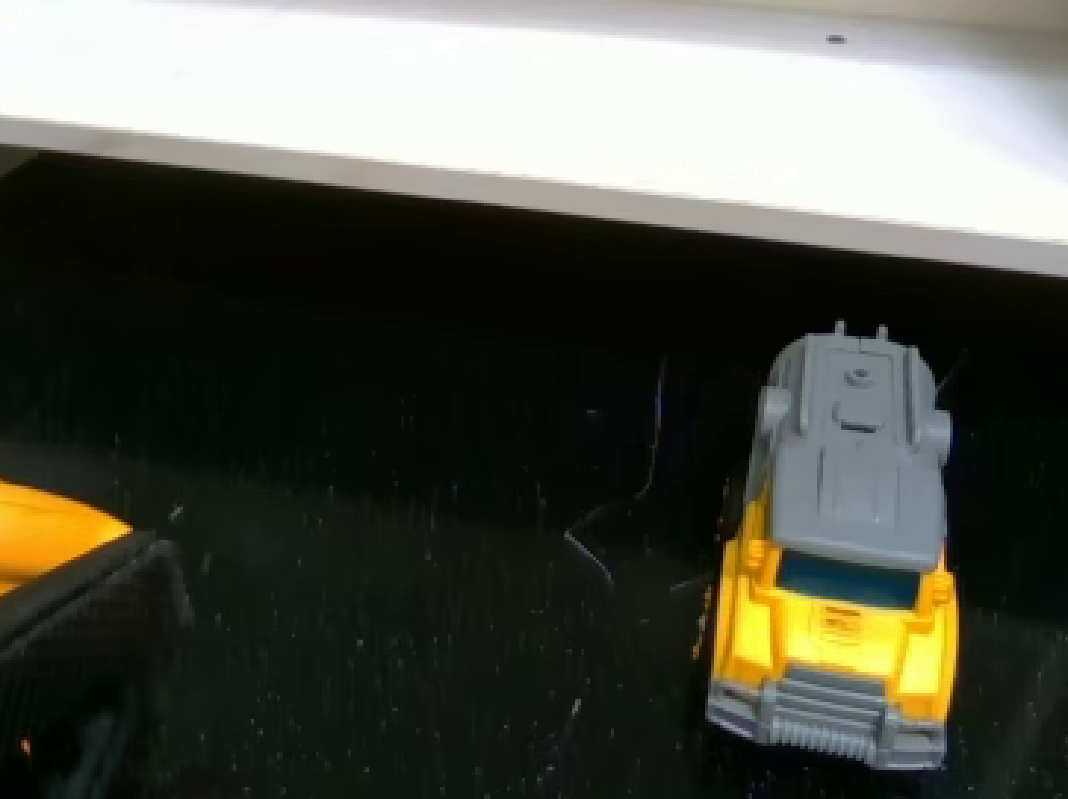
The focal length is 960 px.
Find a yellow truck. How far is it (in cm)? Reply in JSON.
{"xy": [836, 602], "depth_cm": 22.1}
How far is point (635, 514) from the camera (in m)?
0.309
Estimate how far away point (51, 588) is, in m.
0.087
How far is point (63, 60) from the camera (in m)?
0.384
